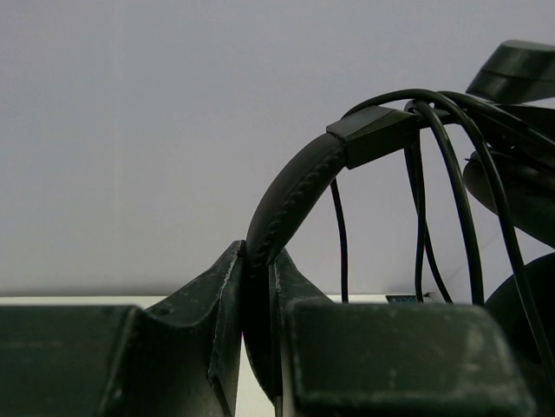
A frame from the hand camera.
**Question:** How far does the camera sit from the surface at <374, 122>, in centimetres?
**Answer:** Depth: 11.0 cm.

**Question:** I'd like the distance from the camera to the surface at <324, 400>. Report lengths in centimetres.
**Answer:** I'd say 3.1 cm.

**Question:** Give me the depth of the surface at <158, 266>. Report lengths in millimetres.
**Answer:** I'd estimate 640 mm.

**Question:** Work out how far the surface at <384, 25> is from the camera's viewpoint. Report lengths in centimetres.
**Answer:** The surface at <384, 25> sits about 41.4 cm away.

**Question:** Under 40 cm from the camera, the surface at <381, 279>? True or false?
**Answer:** False

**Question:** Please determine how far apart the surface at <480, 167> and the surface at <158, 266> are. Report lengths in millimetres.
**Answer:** ~601 mm

